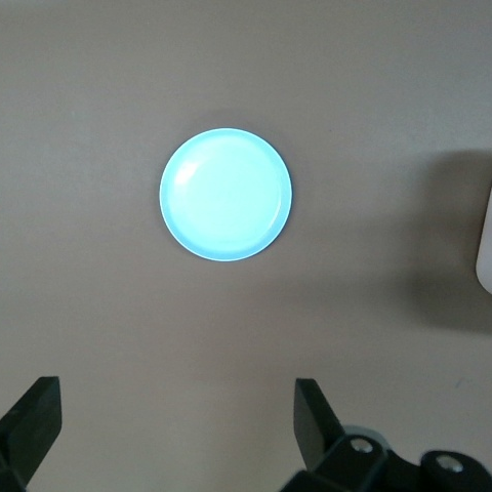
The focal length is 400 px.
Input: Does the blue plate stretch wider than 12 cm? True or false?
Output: true
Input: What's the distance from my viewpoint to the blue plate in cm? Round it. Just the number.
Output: 57
